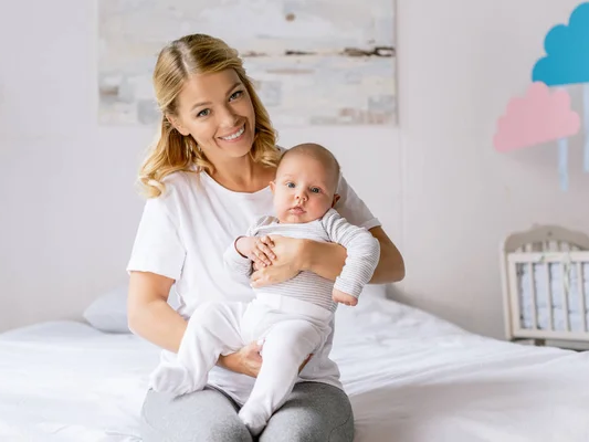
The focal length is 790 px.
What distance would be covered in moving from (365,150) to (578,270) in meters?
0.97

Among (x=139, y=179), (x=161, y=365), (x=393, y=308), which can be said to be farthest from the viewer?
(x=393, y=308)

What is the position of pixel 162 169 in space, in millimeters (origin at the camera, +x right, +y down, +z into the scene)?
(-269, -105, 1620)

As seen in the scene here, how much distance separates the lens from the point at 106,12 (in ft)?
10.7

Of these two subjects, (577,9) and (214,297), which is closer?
(214,297)

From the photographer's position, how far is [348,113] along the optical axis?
325 cm

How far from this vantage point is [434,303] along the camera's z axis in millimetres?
3308

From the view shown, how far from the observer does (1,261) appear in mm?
3261

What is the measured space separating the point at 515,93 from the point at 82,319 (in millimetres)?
2008

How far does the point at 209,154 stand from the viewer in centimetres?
164

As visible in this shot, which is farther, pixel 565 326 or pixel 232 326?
pixel 565 326

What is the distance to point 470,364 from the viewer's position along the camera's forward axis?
6.02 ft

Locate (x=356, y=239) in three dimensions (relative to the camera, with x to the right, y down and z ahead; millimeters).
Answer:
(108, 32, 1388)

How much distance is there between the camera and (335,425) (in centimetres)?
127

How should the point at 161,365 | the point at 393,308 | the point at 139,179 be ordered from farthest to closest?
1. the point at 393,308
2. the point at 139,179
3. the point at 161,365

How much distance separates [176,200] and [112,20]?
192 centimetres

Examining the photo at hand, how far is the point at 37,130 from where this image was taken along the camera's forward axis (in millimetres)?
3257

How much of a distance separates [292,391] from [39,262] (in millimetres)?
2197

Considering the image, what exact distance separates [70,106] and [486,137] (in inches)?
67.8

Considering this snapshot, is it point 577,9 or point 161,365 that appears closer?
point 161,365

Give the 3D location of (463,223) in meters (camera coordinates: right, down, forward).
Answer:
(0.70, 0.01, 3.29)

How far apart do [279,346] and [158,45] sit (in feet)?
7.46

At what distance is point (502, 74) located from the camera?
3.28 m
